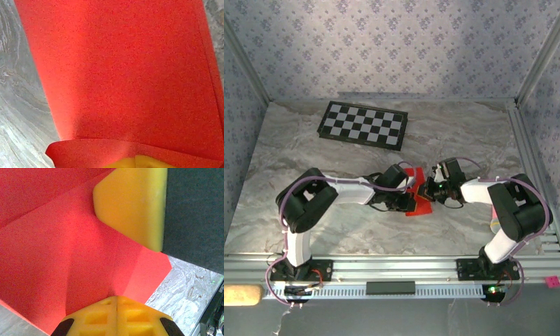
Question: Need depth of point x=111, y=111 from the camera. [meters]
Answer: 0.098 m

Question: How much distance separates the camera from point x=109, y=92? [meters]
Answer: 0.096 m

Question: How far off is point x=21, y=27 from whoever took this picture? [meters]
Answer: 0.147 m

